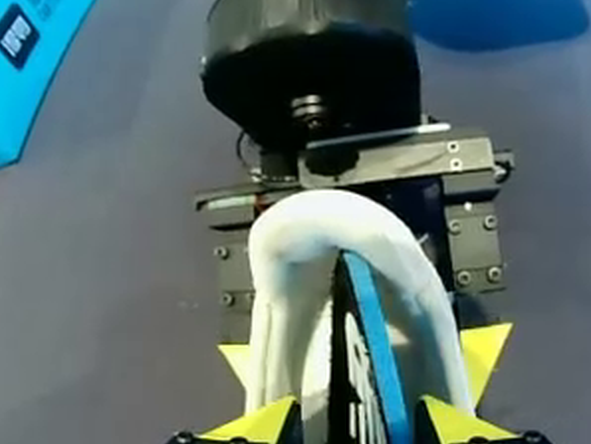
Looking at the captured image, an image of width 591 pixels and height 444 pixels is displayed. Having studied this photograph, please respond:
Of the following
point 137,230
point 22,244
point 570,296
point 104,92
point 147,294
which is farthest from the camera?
point 104,92

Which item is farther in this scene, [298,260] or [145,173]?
[145,173]

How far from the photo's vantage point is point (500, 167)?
15.0 centimetres

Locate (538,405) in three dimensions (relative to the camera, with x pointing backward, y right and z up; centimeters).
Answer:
(-16.7, 11.7, -9.1)

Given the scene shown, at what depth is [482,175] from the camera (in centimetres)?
14.4

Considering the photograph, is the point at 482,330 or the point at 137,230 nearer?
the point at 482,330

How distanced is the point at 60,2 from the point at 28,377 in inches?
15.26

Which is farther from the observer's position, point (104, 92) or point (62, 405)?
point (104, 92)

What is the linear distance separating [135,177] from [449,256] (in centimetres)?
22.3

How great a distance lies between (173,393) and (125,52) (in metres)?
0.31

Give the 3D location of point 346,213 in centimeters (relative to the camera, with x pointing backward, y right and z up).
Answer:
(-10.1, 1.2, 0.2)

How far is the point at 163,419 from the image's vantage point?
0.21m

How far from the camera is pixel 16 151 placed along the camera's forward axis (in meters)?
0.34

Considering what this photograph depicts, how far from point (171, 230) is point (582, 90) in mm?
297

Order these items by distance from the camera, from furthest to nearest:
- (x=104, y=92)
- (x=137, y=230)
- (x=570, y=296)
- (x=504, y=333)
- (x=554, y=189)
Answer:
(x=104, y=92), (x=137, y=230), (x=554, y=189), (x=570, y=296), (x=504, y=333)

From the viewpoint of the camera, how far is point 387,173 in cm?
15.2

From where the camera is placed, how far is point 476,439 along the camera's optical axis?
0.08 m

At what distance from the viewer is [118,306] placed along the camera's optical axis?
24.5 centimetres

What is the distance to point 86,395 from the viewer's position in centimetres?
22.5

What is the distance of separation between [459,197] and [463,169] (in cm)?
1.1

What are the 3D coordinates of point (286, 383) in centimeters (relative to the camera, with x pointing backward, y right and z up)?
(-12.5, -0.4, -5.0)

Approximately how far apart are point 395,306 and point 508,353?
0.11 metres

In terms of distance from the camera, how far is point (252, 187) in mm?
181
